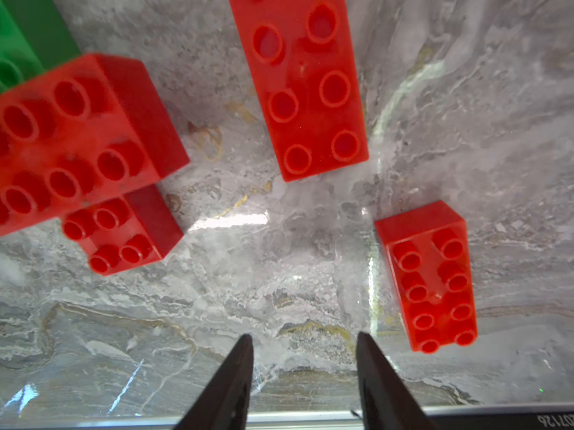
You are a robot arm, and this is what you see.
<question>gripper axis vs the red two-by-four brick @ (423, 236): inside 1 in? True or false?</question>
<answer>False.</answer>
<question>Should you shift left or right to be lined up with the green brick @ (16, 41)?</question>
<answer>left</answer>
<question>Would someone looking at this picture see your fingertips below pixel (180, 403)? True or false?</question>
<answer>False.</answer>
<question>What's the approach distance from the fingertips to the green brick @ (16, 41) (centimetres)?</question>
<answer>2.3</answer>
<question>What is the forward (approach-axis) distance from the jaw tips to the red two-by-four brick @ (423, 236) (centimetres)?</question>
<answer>2.0</answer>
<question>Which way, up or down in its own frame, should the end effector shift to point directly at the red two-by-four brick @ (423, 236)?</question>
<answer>up</answer>
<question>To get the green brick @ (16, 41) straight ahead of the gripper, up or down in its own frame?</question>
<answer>up</answer>
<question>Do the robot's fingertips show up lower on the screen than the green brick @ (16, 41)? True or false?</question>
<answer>True.</answer>
